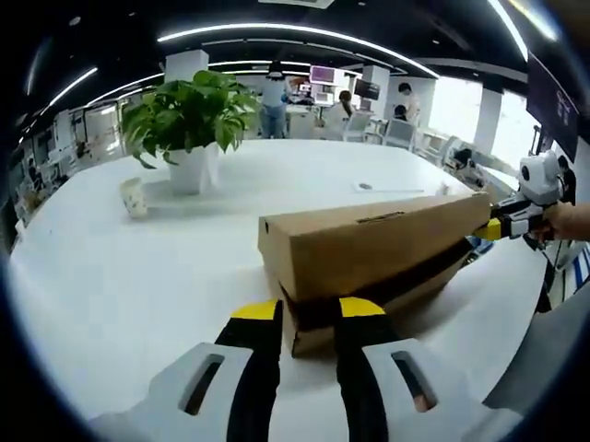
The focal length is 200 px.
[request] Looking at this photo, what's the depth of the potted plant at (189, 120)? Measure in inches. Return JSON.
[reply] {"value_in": 12.6}
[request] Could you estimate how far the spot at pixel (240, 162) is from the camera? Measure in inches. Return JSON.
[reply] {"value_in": 25.8}
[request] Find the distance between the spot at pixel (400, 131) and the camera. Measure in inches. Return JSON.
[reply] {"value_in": 96.4}
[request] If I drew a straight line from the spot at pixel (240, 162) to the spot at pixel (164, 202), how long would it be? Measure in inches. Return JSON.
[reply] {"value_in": 12.5}
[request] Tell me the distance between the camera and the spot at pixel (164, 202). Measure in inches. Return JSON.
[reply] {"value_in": 16.0}
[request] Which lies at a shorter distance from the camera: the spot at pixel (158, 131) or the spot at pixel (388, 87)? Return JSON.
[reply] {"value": "spot at pixel (158, 131)"}
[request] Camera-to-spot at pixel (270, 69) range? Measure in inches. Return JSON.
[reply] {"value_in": 84.0}
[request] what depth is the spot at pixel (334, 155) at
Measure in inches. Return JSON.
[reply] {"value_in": 32.0}
